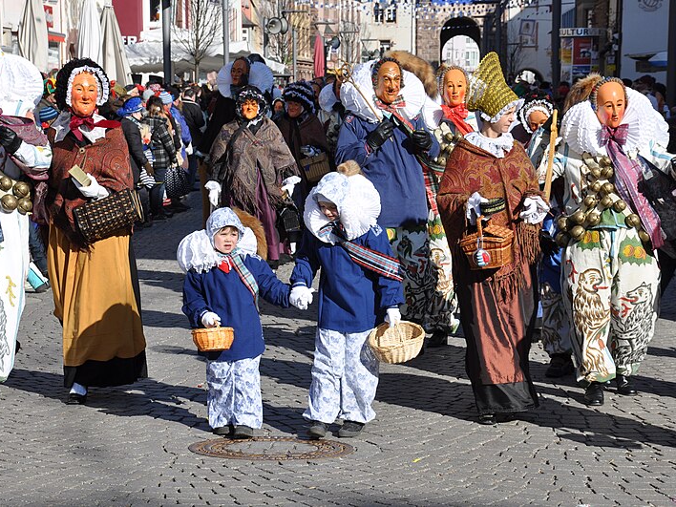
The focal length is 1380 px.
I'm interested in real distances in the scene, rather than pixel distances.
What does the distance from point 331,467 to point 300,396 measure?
1.83 meters

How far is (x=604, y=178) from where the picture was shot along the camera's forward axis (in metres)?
8.10

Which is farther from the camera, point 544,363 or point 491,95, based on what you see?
point 544,363

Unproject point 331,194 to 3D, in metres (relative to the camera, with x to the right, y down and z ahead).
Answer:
(-0.03, -0.31, 7.15)

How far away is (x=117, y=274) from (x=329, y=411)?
5.76 ft

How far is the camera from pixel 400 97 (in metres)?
9.54

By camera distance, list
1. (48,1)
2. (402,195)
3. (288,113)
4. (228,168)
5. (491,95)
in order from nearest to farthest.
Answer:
1. (491,95)
2. (402,195)
3. (228,168)
4. (288,113)
5. (48,1)

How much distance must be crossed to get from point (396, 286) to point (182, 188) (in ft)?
45.6

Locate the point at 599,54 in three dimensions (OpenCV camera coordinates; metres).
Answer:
(10.13, -7.70, 53.25)

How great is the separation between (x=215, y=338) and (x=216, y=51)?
80.7 feet

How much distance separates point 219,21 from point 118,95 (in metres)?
30.7

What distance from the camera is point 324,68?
25.1 m

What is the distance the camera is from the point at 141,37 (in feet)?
116

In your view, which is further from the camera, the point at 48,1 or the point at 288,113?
the point at 48,1

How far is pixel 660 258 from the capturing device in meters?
10.9

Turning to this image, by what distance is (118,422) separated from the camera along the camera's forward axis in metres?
7.66

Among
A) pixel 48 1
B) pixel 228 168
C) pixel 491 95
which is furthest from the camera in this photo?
pixel 48 1

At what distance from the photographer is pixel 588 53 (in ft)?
156

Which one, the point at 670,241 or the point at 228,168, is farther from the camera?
the point at 228,168

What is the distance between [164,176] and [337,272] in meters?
13.0

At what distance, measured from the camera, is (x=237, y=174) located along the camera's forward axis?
1213 cm

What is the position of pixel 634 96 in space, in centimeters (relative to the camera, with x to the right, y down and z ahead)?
(176, -93, 817)

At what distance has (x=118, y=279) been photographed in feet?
27.0
